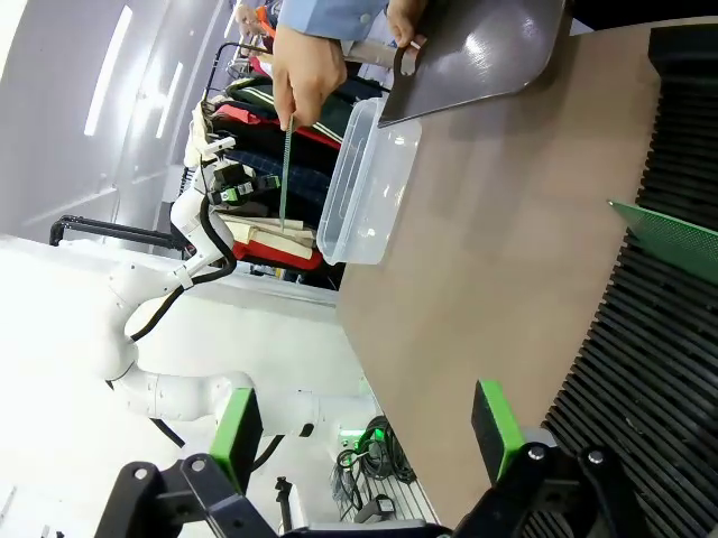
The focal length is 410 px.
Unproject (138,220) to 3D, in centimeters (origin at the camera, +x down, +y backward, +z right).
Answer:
(-75.0, -471.6, -287.6)

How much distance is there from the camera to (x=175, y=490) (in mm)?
88

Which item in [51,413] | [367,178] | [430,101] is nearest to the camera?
[430,101]

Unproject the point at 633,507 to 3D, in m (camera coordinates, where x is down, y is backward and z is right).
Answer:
(0.054, -0.069, 0.064)

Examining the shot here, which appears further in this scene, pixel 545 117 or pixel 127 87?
pixel 127 87

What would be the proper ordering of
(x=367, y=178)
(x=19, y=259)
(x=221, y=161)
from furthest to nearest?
(x=19, y=259) > (x=221, y=161) > (x=367, y=178)

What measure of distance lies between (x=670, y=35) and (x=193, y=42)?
235.55 inches

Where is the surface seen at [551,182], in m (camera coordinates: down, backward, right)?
(-0.099, -0.379, 0.197)

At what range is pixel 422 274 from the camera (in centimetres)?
62.3

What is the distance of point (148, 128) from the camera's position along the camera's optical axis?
416.6 cm

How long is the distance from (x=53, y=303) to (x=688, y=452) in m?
2.31

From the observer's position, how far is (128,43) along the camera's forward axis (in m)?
2.77

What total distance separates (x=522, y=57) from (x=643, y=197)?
0.17 m

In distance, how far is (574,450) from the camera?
10.41 inches

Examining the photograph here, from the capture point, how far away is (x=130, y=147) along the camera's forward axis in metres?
3.77

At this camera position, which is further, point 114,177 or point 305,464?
point 114,177

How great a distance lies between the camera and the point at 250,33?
2.88 meters

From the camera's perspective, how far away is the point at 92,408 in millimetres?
1874

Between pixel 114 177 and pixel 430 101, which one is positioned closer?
pixel 430 101

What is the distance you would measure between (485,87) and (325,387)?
6.506 feet

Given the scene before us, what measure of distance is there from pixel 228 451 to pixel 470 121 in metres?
0.58

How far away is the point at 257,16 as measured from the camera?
266.6 centimetres

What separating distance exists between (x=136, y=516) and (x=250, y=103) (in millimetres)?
1887
